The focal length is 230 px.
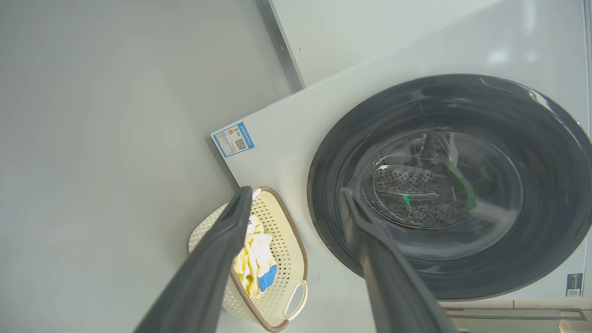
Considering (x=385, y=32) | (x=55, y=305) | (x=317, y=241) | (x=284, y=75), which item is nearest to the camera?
(x=55, y=305)

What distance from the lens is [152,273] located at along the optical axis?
1.377 feet

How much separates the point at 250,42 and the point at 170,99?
513mm

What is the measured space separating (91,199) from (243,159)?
305 mm

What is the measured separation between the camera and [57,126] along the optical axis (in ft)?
1.16

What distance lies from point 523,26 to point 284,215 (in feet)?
1.86

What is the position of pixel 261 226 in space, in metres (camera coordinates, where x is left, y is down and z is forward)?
(0.095, 0.178, 0.613)

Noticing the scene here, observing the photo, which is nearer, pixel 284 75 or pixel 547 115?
pixel 547 115

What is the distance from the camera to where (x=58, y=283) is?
0.31m

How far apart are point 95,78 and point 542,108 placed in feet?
2.44

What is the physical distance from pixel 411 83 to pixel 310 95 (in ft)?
0.59

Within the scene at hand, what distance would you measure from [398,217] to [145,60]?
69.9cm

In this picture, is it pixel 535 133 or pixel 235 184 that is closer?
pixel 535 133

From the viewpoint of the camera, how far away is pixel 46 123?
0.34 m

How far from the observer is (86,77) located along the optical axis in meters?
0.40

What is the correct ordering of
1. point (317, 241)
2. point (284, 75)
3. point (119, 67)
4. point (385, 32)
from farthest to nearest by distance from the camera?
point (284, 75) > point (385, 32) > point (317, 241) > point (119, 67)

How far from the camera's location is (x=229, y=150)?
58.6 cm

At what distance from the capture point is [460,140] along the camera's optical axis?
405 mm

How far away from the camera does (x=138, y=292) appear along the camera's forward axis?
0.39m

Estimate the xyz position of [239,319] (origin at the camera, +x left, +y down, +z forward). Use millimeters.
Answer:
(141, 394, 555)

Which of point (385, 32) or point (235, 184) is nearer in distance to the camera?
point (235, 184)

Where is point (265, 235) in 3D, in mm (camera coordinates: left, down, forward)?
(82, 199, 604)

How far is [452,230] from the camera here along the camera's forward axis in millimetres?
493
